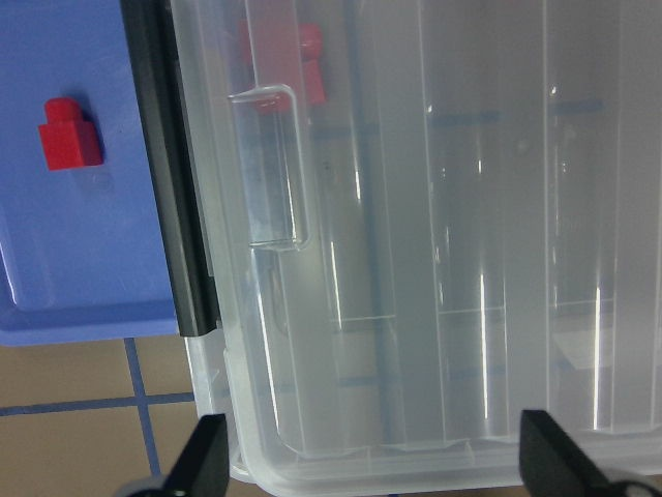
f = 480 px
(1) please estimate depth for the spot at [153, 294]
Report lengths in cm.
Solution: 44.7
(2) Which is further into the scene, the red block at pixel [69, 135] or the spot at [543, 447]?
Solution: red block at pixel [69, 135]
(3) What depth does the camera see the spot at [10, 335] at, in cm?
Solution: 42.9
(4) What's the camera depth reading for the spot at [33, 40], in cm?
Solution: 40.1
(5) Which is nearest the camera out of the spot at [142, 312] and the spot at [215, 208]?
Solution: spot at [215, 208]
